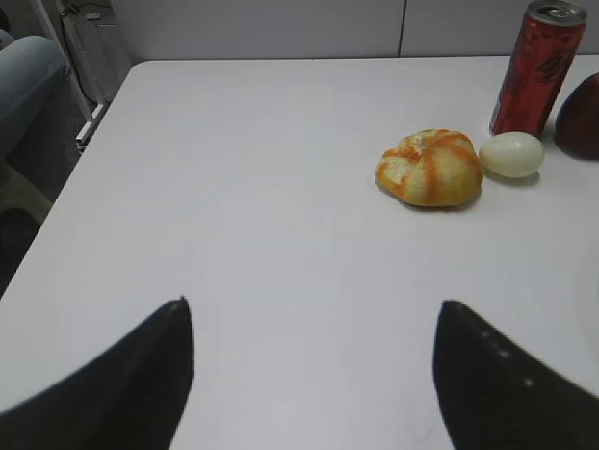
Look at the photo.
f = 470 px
### From this vantage point, how far off is point (410, 64) (centimeters)? Leave out the unit.
65.6

### From this vantage point, how far off is point (299, 277) (centimeters)? Leave out the unit.
41.4

### From this vantage point, how far off is point (46, 261) (centimeters)? Leave out the unit.
43.8

### From this vantage point, how far off is point (3, 380) (centimeters)? Leave out the unit.
36.1

### From this vantage point, how far off is point (13, 413) (centimeters)? Leave out the unit.
7.3

### From this vantage point, how far off is point (452, 391) (centimeters)? Leave out the unit.
10.8

### Camera distance of point (590, 107) (centimeters)? Leave out the unit.
47.2

